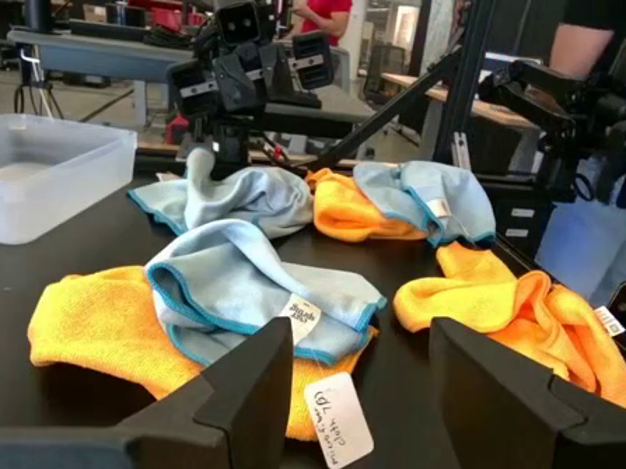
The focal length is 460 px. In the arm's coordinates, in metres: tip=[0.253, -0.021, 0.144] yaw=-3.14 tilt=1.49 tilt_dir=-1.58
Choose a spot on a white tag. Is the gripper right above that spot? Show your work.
White tag: pixel (339, 422)
Where the gripper would land: below the image
Error right in the image: about 0.017 m
Error up in the image: about 0.114 m
Image right, in the arm's axes = (cos(yaw), sin(yaw)) = (cos(-3.14), sin(-3.14)) = (-1.000, -0.002)
Image up, in the arm's axes = (-sin(yaw), cos(yaw)) = (0.002, -1.000)
Move = error right * image right + error up * image up = 0.017 * (-1.000, -0.002) + 0.114 * (0.002, -1.000) = (-0.017, -0.114) m
Goal = tip + move = (0.253, -0.021) + (-0.017, -0.114) = (0.236, -0.135) m
Distance to move = sqrt((-0.017)^2 + (-0.114)^2) = 0.115 m
Lined up (within 0.02 m)? 0.115 >= 0.02, so no
